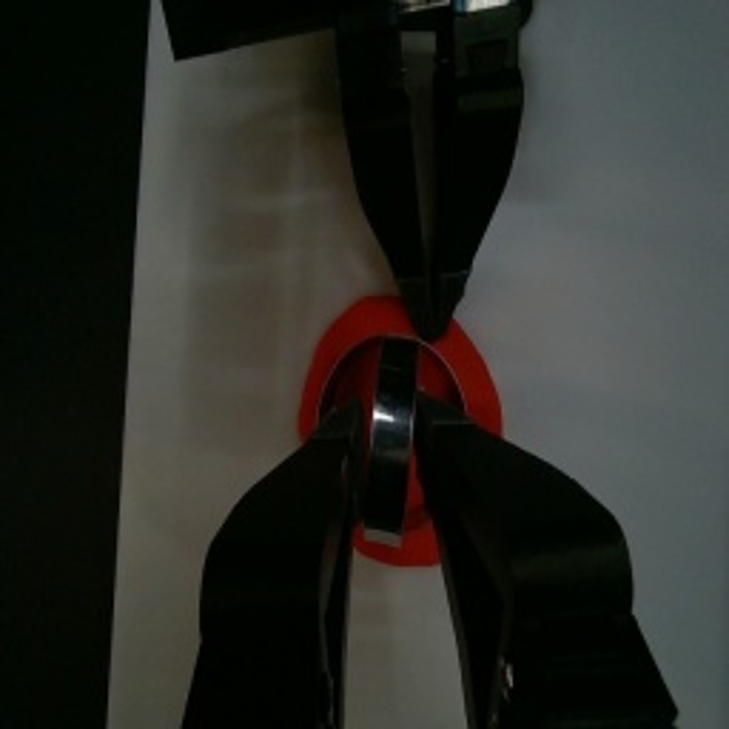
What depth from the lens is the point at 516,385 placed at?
18.5 cm

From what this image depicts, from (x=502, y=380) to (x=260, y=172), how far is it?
0.126m

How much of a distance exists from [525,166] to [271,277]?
4.55 inches

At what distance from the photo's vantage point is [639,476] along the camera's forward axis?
0.182 meters

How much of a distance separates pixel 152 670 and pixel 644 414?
0.228m

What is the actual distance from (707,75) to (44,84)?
0.298m

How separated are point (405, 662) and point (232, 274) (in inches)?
5.78

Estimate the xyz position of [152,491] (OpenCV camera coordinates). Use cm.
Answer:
(-9.6, 4.3, 19.9)

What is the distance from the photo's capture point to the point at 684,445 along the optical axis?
0.598 feet

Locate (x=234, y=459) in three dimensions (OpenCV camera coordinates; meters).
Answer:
(-0.058, 0.032, 0.197)

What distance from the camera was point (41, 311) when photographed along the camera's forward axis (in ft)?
0.673

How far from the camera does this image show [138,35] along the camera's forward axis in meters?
0.204

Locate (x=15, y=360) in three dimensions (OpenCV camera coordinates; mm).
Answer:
(-163, -1, 206)

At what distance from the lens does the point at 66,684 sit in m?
0.198

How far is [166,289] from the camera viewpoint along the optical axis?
200mm

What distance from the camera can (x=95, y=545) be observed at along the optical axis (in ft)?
0.657

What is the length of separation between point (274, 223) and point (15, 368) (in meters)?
0.131

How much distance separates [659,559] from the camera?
0.590 ft
